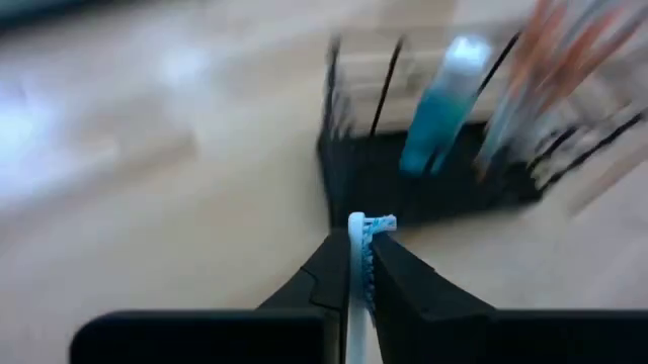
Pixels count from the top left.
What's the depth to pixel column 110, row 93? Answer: ~26.6 cm.
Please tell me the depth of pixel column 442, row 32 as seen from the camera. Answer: ~32.7 cm.
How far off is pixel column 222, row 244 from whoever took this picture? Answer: ~21.3 cm.
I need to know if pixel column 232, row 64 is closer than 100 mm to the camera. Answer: Nope.
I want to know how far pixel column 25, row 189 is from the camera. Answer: ~22.2 cm.
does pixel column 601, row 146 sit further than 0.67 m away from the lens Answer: Nope.
